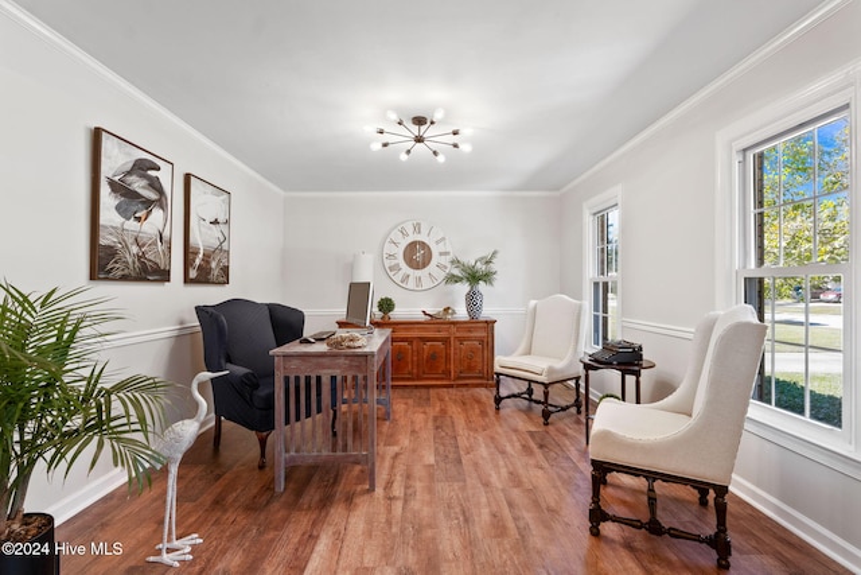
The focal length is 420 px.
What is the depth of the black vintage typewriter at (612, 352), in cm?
285.9
